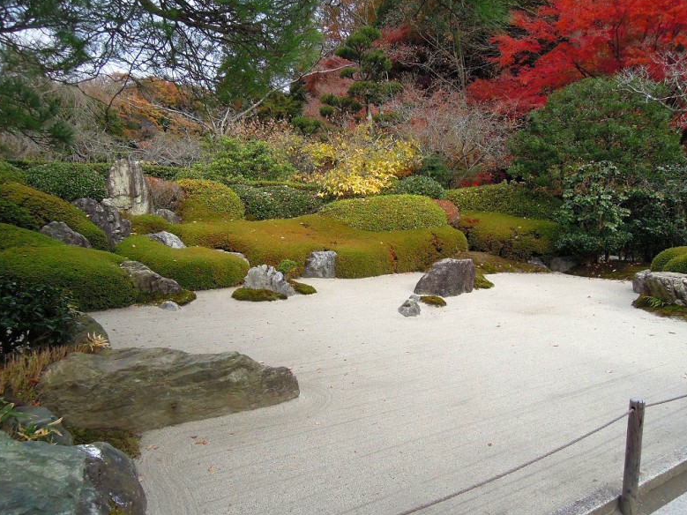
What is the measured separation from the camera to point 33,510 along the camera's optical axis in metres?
1.43

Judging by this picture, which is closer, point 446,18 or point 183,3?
point 183,3

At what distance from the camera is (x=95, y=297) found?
18.7 feet

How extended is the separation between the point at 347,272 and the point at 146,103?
38.6 ft

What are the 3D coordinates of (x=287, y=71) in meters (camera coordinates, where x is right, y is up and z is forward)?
(-0.47, 1.53, 3.92)

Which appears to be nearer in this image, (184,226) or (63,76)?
(63,76)

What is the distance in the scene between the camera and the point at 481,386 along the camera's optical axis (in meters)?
3.73

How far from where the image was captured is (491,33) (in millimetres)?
17019

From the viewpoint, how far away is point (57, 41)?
10.4 ft

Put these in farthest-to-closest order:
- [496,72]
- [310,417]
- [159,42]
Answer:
[496,72], [159,42], [310,417]

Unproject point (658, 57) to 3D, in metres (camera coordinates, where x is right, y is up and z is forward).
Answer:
(7.61, 4.83, 11.54)

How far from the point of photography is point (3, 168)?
7588 millimetres

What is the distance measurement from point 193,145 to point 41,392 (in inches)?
584

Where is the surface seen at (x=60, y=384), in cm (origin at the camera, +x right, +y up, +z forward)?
(-158, -71, 264)

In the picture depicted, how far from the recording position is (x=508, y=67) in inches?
644

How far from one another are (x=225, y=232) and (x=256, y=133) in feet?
29.7

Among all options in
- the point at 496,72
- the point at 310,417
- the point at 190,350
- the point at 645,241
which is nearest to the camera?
the point at 310,417

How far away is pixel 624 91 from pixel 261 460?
11337 millimetres

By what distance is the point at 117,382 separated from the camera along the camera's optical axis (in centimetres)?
275

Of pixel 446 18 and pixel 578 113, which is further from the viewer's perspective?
pixel 578 113

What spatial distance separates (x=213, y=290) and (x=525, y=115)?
11999mm

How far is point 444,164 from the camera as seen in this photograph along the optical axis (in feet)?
49.5

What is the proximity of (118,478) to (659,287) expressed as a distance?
23.0 feet
